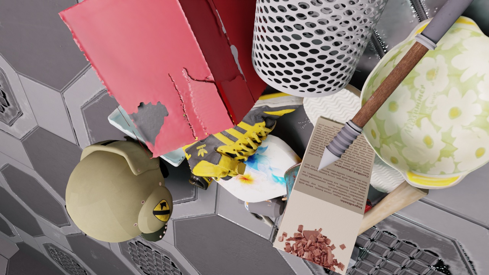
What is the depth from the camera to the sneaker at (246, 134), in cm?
59.2
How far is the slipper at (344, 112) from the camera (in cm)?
57.6
